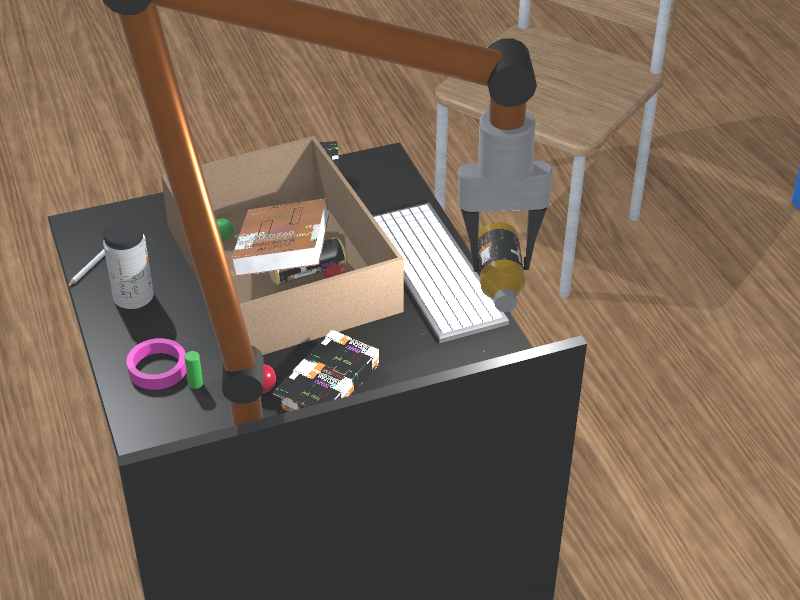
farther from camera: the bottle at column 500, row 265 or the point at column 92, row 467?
the point at column 92, row 467
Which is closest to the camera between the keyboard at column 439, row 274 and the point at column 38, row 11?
the keyboard at column 439, row 274
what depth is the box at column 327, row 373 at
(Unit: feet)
around 7.3ft
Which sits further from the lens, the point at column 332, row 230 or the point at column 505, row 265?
the point at column 332, row 230
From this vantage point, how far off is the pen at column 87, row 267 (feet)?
around 8.0ft
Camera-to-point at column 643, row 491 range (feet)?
around 9.7ft
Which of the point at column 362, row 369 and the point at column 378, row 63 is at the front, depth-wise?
the point at column 362, row 369
